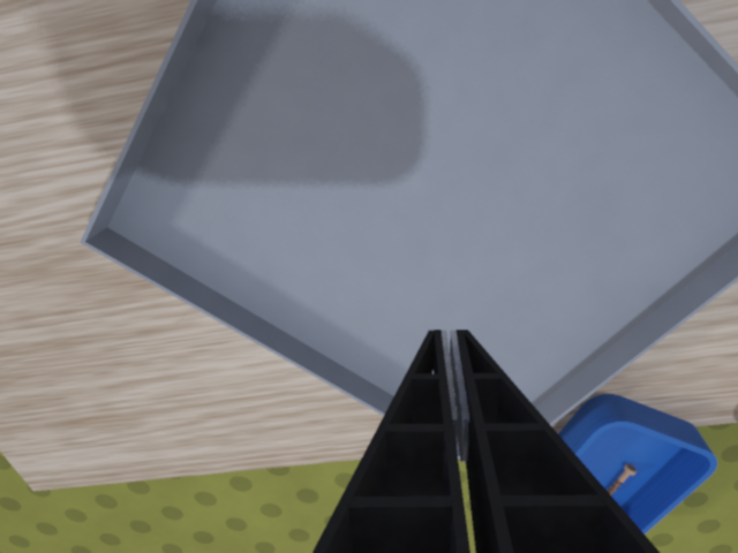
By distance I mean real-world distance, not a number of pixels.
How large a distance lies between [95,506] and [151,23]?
1.199 feet

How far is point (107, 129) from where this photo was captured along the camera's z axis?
244 mm

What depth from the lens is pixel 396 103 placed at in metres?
0.219

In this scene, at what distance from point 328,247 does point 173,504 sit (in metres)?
0.268

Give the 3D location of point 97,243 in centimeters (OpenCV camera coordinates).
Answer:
(-13.7, -1.7, 25.5)

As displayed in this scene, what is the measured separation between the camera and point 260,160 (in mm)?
239

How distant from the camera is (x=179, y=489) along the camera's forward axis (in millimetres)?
378

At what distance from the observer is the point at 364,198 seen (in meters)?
0.243

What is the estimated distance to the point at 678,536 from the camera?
0.353 metres

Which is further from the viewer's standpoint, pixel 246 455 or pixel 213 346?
pixel 246 455

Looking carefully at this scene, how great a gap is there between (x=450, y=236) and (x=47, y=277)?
0.232 metres

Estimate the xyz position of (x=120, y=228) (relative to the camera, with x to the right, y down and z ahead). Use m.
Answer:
(-0.132, -0.026, 0.267)

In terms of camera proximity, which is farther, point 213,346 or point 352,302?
point 213,346

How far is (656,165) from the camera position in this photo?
0.217 m

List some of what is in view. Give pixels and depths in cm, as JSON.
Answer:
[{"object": "tray", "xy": [454, 182], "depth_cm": 23.3}, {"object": "bolt", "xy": [622, 478], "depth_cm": 31.4}]

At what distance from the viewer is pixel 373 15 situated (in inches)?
7.98

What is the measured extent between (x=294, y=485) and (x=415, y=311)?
185mm
